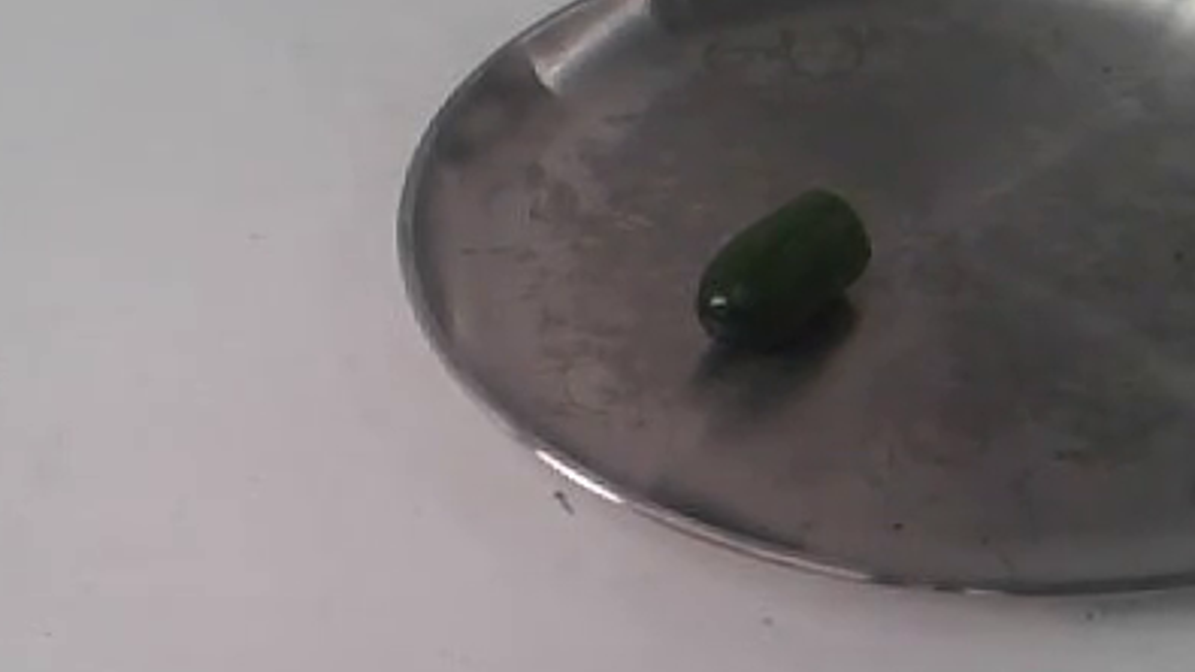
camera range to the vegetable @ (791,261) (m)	0.322
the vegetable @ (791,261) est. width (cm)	2.4
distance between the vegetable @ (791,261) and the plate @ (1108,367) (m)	0.069
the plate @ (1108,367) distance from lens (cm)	31.5
